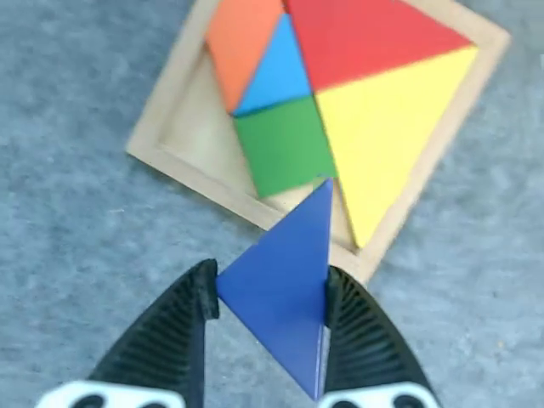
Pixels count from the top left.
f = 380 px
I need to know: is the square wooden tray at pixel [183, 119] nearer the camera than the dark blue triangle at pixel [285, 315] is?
no

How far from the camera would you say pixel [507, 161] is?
roughly 17.1 cm

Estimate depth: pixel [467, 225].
roughly 17.5 cm

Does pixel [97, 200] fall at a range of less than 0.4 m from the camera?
yes

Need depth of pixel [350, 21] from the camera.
roughly 15.7 cm

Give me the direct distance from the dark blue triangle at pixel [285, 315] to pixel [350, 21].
roughly 11.9 cm

